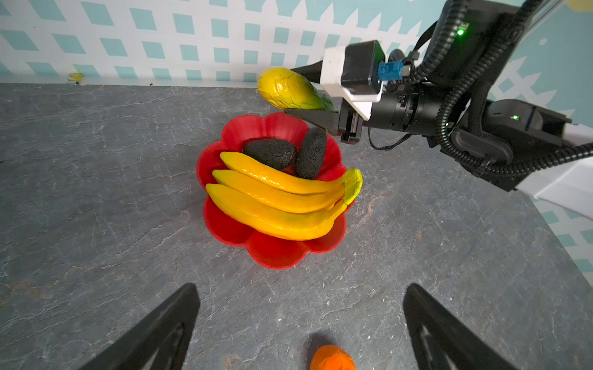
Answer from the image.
The black avocado at (272, 152) is approximately 45 millimeters in width.
Out of the red flower-shaped fruit bowl at (276, 253) and the yellow-green fruit at (283, 86), the one further from the camera is the red flower-shaped fruit bowl.
The range from the camera to the black avocado at (272, 152) is 346 millimeters.
Taking its longest dimension, the black avocado at (272, 152) measures about 83 millimeters.
